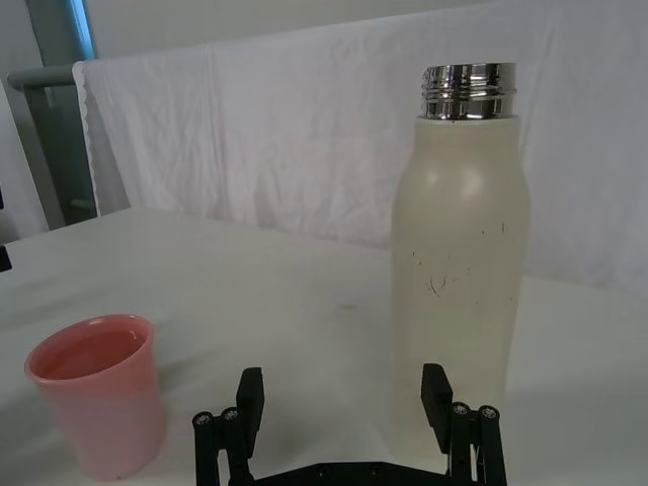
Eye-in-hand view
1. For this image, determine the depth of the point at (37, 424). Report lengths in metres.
0.299 metres.
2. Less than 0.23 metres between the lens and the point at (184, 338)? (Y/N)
N.
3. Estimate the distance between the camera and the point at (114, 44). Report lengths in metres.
1.045 metres.
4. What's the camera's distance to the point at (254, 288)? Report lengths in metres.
0.501 metres.
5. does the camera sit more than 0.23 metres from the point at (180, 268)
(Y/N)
Y.
